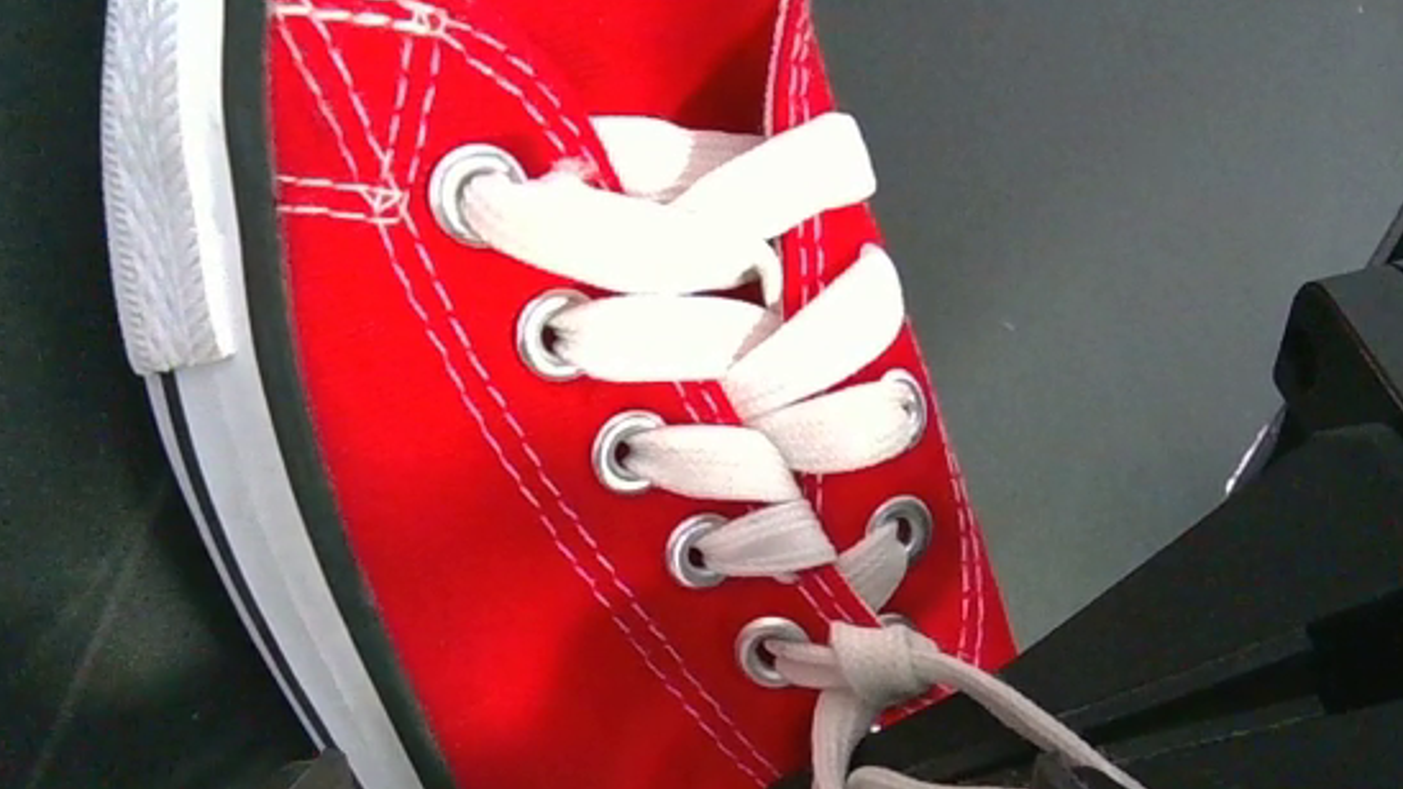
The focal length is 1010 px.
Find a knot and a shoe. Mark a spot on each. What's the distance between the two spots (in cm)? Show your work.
Knot: pixel (876, 662), depth ≈ 11.5 cm
Shoe: pixel (518, 341), depth ≈ 10.5 cm
Gap in the image plane ≈ 5.3 cm
Depth gap = 11.5 - 10.5 = 1.0 cm
Straight-line distance = √(gap in the image plane² + depth gap²) = √(5.3² + 1.0²) = 5.4 cm
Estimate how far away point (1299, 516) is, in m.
0.101
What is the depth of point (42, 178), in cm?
10.6
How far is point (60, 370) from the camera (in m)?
0.106
